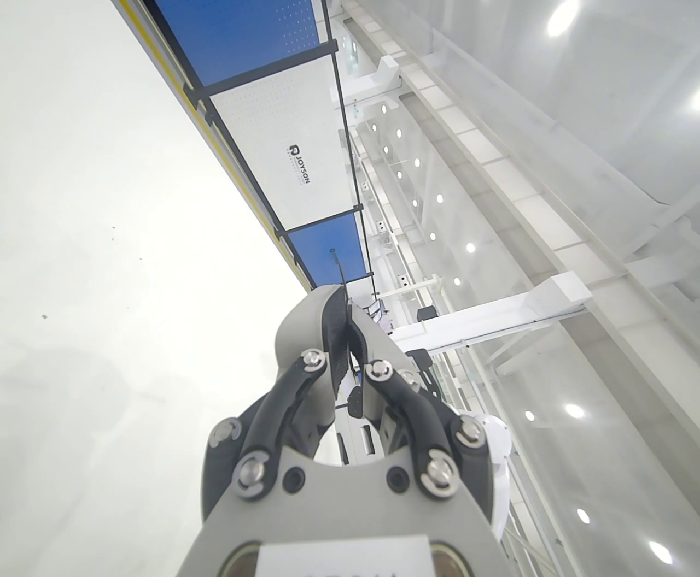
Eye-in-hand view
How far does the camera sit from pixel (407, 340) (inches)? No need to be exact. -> about 166 inches
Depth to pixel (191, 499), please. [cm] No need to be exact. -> about 19 centimeters
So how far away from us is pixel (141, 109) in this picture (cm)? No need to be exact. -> about 27 centimeters
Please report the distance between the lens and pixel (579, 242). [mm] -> about 3487 millimeters
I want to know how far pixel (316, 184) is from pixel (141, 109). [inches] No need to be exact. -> about 89 inches
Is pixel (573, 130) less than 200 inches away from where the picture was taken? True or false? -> true
